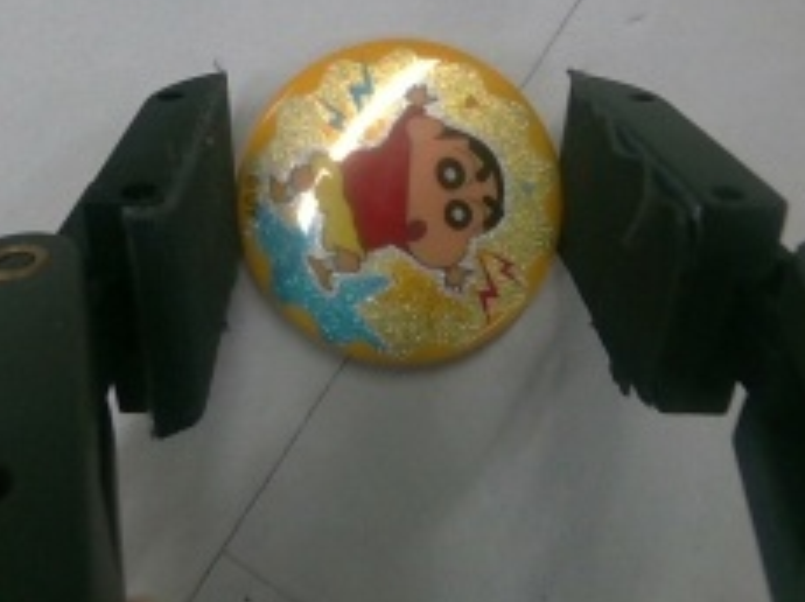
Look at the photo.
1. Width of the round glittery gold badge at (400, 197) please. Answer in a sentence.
From the image, the width of the round glittery gold badge at (400, 197) is estimated at 4.0 cm.
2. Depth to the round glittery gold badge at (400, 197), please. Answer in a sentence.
From where the picture was taken, the round glittery gold badge at (400, 197) is about 9.2 cm away.
